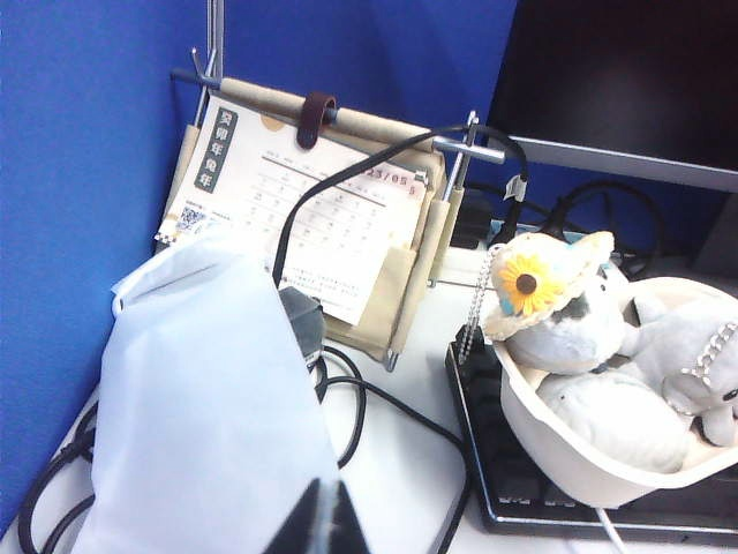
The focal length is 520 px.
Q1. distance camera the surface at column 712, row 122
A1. Maybe 38.1 centimetres.

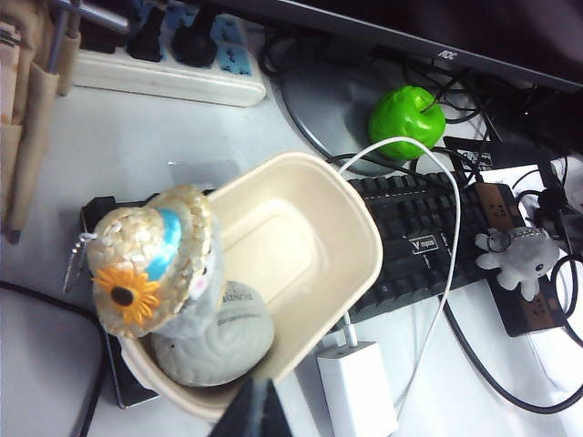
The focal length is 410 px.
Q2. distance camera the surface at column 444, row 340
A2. Maybe 43.2 centimetres.

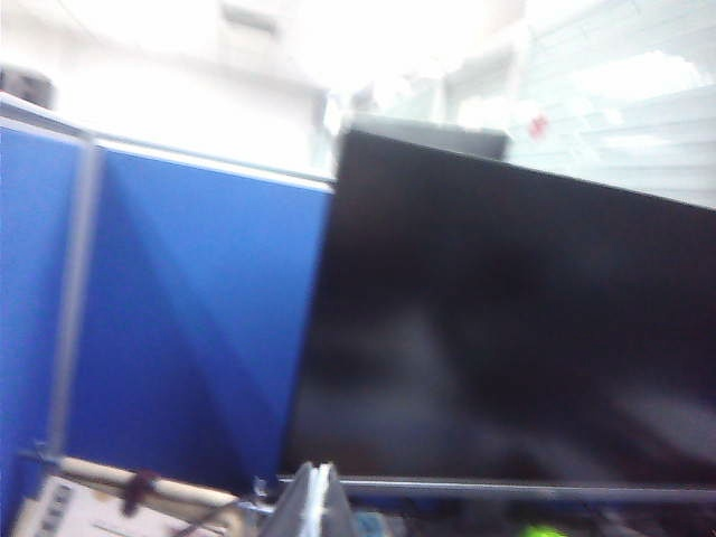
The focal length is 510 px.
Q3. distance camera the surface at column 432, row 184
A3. Maybe 48.6 centimetres.

